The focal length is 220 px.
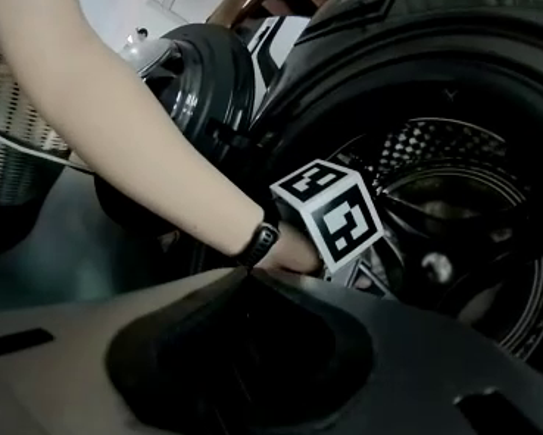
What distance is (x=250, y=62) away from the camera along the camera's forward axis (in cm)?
31.5

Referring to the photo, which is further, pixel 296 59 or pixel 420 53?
pixel 296 59

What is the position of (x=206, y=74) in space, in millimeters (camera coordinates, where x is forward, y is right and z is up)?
(305, -108, 235)

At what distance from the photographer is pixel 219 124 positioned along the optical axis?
309mm

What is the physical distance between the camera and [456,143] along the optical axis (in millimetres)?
384

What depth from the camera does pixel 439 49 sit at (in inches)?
5.43

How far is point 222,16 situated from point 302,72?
5.087 ft

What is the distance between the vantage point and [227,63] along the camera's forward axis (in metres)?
0.302

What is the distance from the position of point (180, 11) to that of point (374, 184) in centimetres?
503.9

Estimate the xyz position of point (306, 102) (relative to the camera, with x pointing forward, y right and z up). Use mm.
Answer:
(260, 48, 148)

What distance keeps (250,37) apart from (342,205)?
837mm

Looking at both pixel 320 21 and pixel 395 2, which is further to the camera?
pixel 320 21

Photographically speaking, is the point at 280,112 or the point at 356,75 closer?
the point at 356,75

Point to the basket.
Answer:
[2, 110]

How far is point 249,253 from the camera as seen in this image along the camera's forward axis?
0.199 m

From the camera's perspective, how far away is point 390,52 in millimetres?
174

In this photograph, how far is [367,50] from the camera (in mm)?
195

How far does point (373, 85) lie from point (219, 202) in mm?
193
